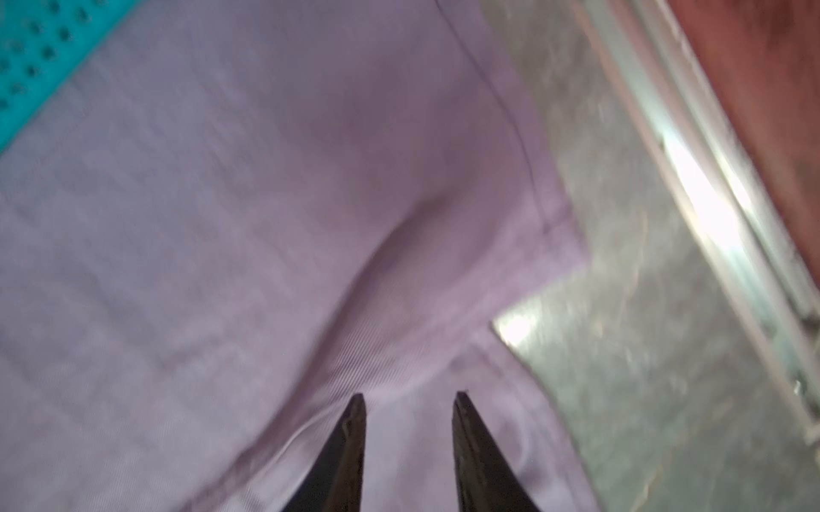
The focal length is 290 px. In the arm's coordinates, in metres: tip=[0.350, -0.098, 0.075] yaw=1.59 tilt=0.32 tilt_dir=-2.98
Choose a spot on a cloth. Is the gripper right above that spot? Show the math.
Cloth: at (286, 203)
Going straight down, the gripper lands at: (412, 331)
Error right in the picture ≈ -0.066 m
Error up in the picture ≈ 0.064 m
Picture right, in the arm's axes = (cos(yaw), sin(yaw)) = (cos(1.59), sin(1.59)) = (-0.019, 1.000)
Picture up, in the arm's axes = (-sin(yaw), cos(yaw)) = (-1.000, -0.019)
Move = error right × picture right + error up × picture up = -0.066 × (-0.019, 1.000) + 0.064 × (-1.000, -0.019) = (-0.063, -0.067) m
Target = tip + move = (0.350, -0.098) + (-0.063, -0.067) = (0.287, -0.165) m
Length of the move = √((-0.063)² + (-0.067)²) = 0.092 m
Lined up (within 0.02 m)? 0.092 ≥ 0.02, so no
